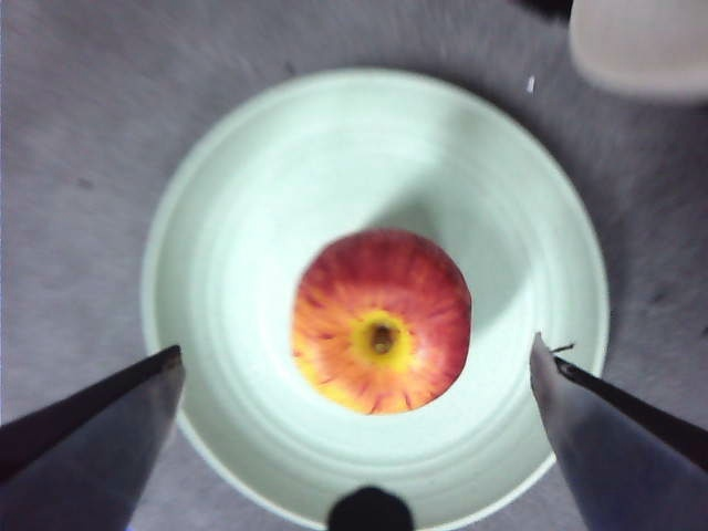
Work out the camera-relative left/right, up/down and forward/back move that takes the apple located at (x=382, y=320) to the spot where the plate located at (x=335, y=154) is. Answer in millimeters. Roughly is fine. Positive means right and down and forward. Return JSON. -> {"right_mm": -19, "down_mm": -69, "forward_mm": 58}
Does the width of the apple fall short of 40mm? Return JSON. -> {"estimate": false}
